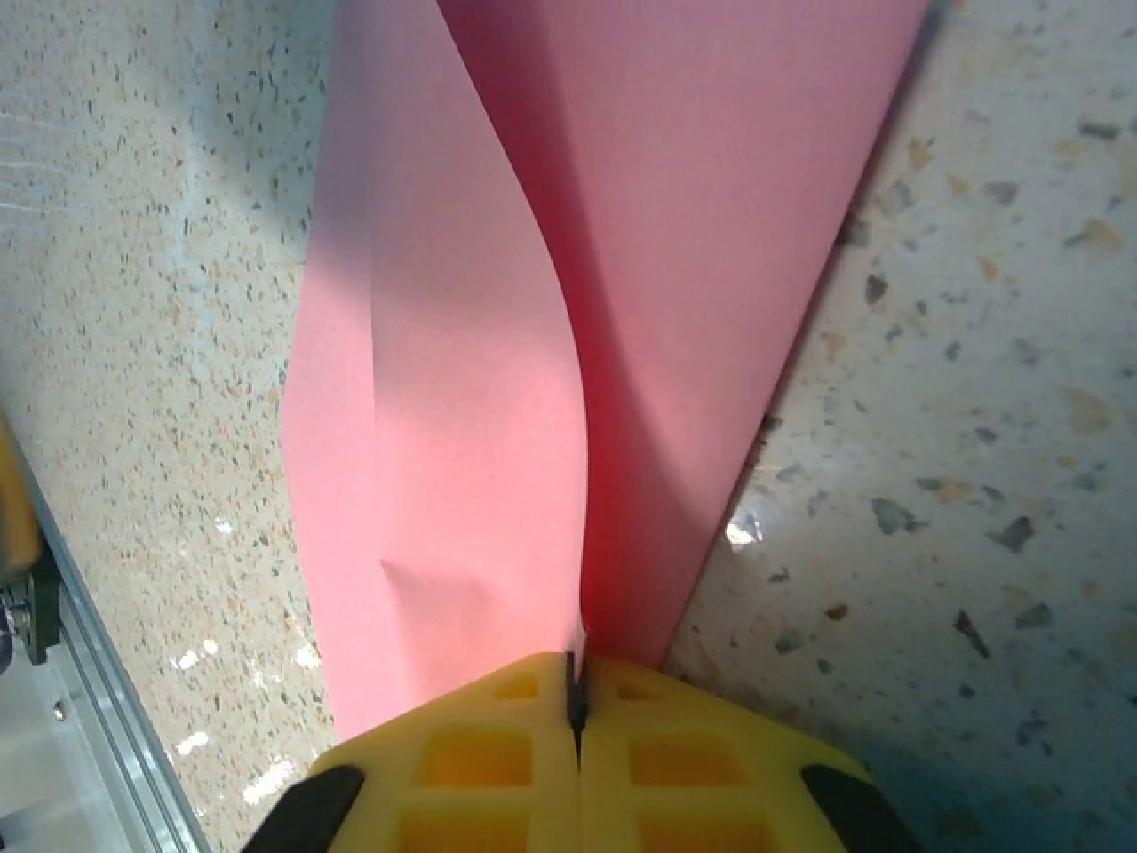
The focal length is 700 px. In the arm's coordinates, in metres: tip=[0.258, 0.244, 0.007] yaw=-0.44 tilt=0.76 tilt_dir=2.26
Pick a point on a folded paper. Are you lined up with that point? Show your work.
Folded paper: at (588, 304)
Spot straight below the gripper: (592, 685)
Offset right in the image ≈ 0.003 m
Offset up in the image ≈ 0.051 m
Image right, in the arm's axes = (cos(yaw), sin(yaw)) = (cos(-0.44), sin(-0.44)) = (0.905, -0.426)
Image up, in the arm's axes = (-sin(yaw), cos(yaw)) = (0.426, 0.905)
Move = offset right · image right + offset up · image up = 0.003 · (0.905, -0.426) + 0.051 · (0.426, 0.905) = (0.024, 0.045) m
Target = tip + move = (0.258, 0.244) + (0.024, 0.045) = (0.282, 0.289) m
Length of the move = √(0.024² + 0.045²) = 0.051 m
Lined up (within 0.02 m)? 0.051 ≥ 0.02, so no
